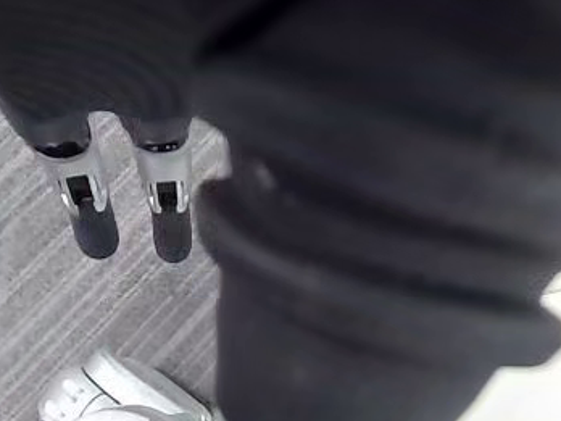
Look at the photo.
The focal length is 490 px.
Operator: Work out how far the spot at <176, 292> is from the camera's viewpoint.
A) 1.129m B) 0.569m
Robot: B
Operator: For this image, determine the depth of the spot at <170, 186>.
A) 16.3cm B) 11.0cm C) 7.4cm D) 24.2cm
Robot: A
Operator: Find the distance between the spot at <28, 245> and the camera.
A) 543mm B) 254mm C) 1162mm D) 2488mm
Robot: A
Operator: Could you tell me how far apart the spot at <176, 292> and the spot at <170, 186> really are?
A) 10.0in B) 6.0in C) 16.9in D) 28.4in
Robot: C
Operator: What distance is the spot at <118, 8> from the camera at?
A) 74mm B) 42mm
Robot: A
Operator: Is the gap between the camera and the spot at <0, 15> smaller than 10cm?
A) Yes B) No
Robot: A
